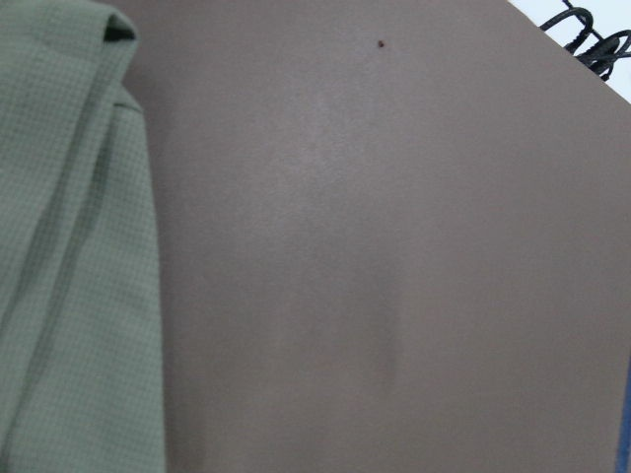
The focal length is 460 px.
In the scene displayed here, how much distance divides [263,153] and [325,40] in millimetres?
65

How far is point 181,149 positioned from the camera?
0.565 feet

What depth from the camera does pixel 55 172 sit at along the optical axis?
0.495 ft

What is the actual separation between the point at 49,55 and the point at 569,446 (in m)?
0.289

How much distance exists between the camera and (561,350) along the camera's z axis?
0.241 metres

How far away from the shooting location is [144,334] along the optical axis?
15.4 cm

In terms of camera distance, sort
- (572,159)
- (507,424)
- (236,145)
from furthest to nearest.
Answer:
(572,159) > (507,424) > (236,145)

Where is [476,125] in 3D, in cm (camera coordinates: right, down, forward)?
(8.5, -5.8, 24.1)

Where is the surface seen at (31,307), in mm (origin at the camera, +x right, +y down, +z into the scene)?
(-89, 23, 142)

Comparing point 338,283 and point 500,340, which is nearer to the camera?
point 338,283

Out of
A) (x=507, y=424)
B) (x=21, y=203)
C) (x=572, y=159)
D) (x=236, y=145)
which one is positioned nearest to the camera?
(x=21, y=203)

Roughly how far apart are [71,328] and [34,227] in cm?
3.5

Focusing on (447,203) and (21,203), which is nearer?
(21,203)

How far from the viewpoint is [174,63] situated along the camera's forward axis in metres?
0.177

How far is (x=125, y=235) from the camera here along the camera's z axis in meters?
0.158

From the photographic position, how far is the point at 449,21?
0.245 meters

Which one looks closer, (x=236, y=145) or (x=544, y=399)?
(x=236, y=145)

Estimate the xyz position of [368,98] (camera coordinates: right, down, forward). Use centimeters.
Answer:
(2.4, -6.4, 21.4)

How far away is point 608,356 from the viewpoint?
25.6 cm

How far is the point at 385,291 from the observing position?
0.200m

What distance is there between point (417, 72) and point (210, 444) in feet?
0.629

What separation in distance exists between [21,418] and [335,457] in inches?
4.29

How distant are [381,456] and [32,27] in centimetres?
20.5
